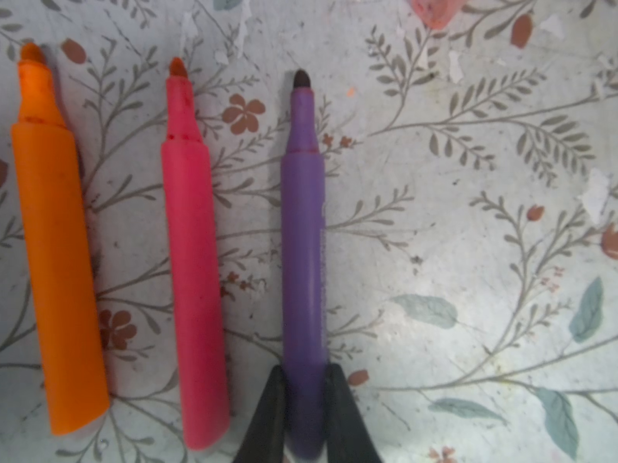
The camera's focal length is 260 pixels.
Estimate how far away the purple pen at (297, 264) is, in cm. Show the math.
Physical size ≈ 1.3 cm
Opposite edges: (282, 265), (323, 264)
Size in pixels = √((323 − 282)² + (265 − 264)²) = 41 px
Distance = focal length × physical size ÷ size in pixels = 260 × 1.3 ÷ 41 = 8.2 cm
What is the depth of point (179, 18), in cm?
9.1
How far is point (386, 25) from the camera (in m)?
0.091
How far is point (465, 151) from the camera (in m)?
0.094
